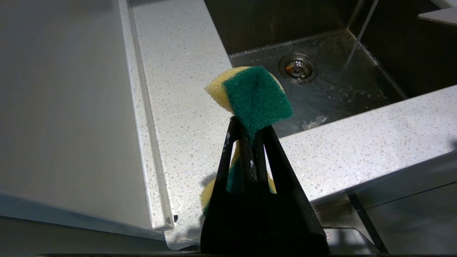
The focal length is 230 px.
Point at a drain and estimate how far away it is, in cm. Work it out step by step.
Location: (297, 65)
Edge pixels: (279, 68), (316, 68)
Apparent size = 316 - 279 = 37 px
Real size ≈ 11.6 cm
Depth = focal length * real size / apparent size = 230 * 11.6 / 37 = 72.1 cm
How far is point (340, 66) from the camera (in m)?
0.713
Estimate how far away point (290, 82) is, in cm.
68.7
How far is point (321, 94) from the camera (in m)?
0.667
